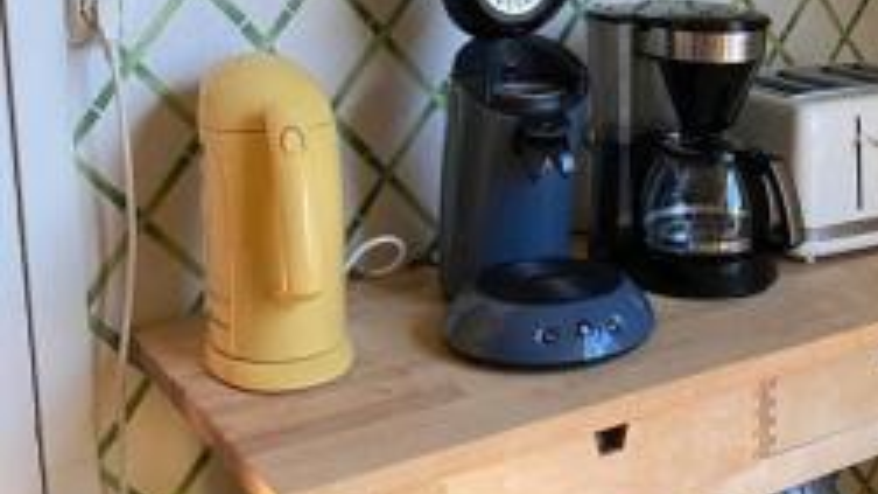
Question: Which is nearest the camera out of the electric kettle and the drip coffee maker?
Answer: the electric kettle

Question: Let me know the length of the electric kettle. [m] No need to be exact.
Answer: 0.3 metres

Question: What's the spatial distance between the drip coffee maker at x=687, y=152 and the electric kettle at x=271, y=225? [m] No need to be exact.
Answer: 0.4 metres

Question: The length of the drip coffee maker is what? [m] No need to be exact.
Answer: 0.3 metres

